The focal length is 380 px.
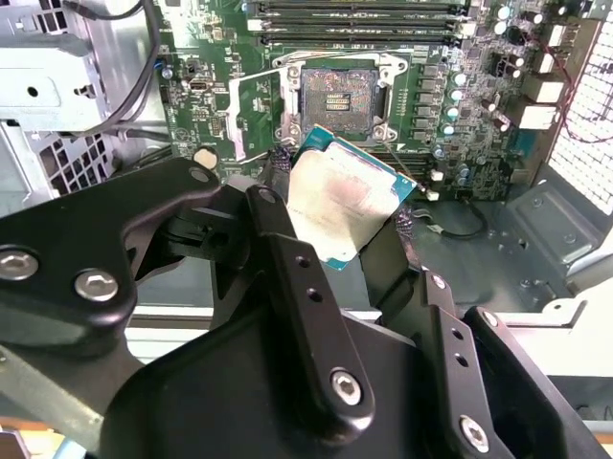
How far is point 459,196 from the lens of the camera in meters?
0.352

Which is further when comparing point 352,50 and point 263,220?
point 352,50

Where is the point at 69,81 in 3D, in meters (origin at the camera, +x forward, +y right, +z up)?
(0.221, -0.139, 0.086)

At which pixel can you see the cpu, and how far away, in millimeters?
(346, 201), 144 millimeters

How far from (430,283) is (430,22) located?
230mm

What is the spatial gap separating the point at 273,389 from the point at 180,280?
8.26 inches

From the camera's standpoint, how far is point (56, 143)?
0.897 feet

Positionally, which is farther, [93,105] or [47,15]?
[47,15]

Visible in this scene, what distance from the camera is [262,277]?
8.6 centimetres

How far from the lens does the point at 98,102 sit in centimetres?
23.2

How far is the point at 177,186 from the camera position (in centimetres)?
9.5

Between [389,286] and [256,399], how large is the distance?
0.261ft

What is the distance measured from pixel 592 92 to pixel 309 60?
0.193m

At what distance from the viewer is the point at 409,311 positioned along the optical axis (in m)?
0.109

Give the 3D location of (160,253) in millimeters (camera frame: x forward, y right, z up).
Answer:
(105, -40, -7)

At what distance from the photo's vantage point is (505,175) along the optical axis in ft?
1.083

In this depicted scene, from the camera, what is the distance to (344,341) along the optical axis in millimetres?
70

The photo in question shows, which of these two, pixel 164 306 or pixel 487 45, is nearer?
pixel 164 306
